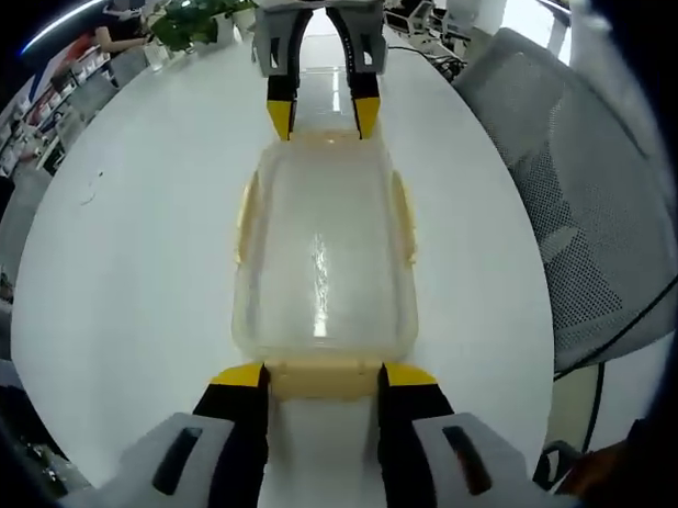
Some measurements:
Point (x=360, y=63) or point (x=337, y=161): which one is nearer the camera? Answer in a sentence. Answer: Point (x=360, y=63) is closer.
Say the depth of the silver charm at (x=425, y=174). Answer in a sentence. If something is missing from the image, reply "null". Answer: null
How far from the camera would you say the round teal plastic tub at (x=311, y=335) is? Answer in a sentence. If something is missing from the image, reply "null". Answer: null
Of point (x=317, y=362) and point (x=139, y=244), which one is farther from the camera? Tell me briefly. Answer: Farther: point (x=139, y=244)
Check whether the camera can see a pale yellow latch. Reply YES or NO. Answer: YES
